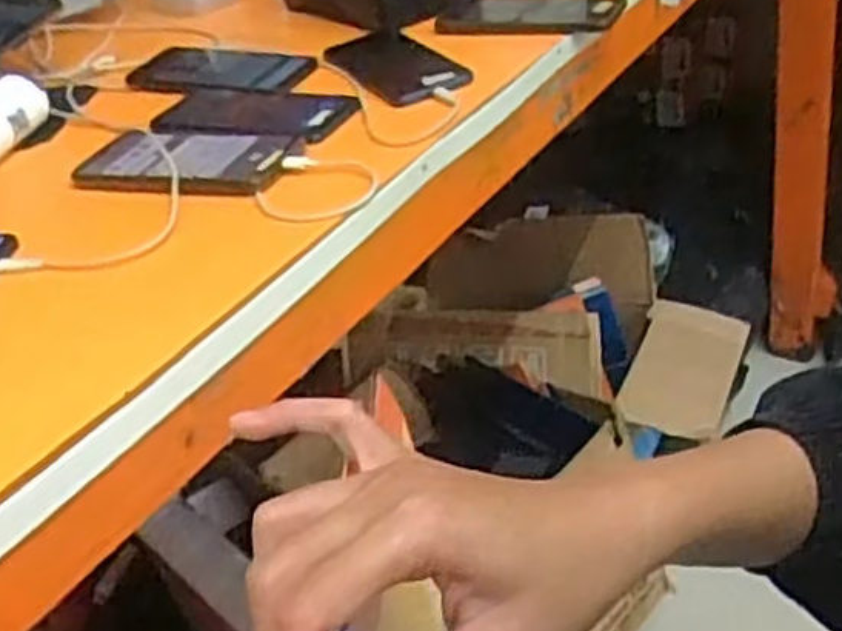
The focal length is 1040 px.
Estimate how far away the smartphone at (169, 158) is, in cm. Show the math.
Edges: (84, 161), (283, 167)
Actual span parallel to the image plane: about 15.3 cm
Apparent span = sqrt((283 - 84)^2 + (167 - 161)^2) = 199 px
Distance from the camera = focal length * actual span / apparent span = 1040 * 15.3 / 199 = 80.0 cm
